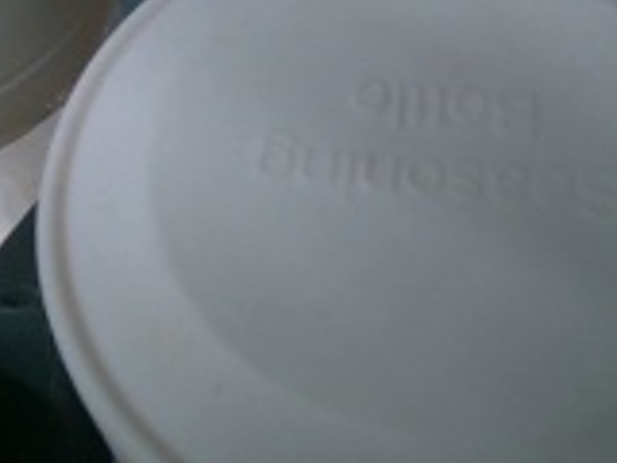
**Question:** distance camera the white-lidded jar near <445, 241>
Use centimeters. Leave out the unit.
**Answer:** 6.7

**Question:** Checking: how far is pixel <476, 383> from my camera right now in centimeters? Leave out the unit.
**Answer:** 6.2

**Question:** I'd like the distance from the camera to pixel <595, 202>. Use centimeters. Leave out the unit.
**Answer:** 6.9

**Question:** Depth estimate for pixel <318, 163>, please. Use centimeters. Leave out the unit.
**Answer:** 7.1

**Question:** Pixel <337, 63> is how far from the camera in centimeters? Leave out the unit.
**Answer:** 7.6

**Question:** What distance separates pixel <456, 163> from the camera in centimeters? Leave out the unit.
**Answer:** 7.1

